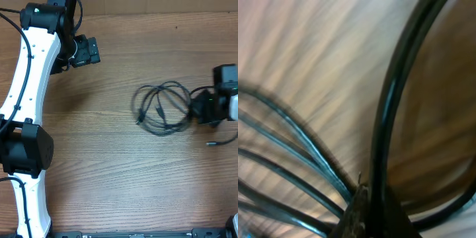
Can you tell me whether pixel (276, 221) or pixel (457, 24) is closer to the camera?
A. pixel (457, 24) B. pixel (276, 221)
-> A
Can you tell me whether pixel (319, 167) or pixel (319, 17) is closer to the camera?
A. pixel (319, 167) B. pixel (319, 17)
-> B
Can you tell me whether pixel (457, 190) or pixel (297, 135) is closer to the camera?
A. pixel (297, 135) B. pixel (457, 190)
-> B
Give me the range from the camera to pixel (323, 57).
A. 51 mm B. 83 mm
-> B
